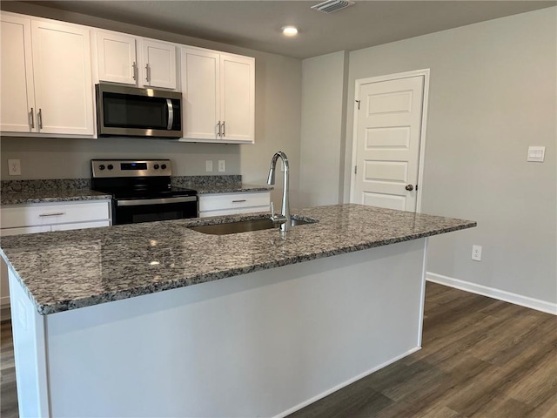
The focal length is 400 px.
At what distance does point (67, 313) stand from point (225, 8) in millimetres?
2695

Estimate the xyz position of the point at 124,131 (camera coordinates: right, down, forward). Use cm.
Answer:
(-127, -65, 332)

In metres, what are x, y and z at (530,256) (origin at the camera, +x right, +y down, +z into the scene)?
(2.07, 0.39, 3.29)

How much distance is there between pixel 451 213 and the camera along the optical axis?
3.77 meters

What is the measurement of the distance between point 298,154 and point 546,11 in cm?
285

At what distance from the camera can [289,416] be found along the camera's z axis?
1.87 m

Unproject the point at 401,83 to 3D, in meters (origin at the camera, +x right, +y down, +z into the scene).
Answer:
(1.25, -1.28, 4.06)

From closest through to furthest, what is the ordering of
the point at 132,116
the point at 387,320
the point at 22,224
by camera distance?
1. the point at 387,320
2. the point at 22,224
3. the point at 132,116

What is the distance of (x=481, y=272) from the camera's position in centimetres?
360

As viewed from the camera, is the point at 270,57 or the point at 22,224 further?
the point at 270,57

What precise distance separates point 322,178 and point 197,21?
7.35 ft

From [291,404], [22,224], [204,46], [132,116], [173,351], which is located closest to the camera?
[173,351]

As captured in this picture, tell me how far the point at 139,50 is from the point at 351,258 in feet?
8.40

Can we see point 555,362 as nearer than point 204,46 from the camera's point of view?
Yes

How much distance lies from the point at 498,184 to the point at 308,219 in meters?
2.06

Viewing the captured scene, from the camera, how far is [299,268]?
1809 mm

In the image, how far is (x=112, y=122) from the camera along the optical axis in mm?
3244

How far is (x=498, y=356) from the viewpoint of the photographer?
2.51 meters

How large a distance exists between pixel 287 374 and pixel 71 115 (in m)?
2.54

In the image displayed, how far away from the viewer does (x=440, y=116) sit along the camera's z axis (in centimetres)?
378

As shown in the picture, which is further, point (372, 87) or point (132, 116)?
point (372, 87)

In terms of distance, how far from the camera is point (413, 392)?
82.7 inches

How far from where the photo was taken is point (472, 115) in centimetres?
355
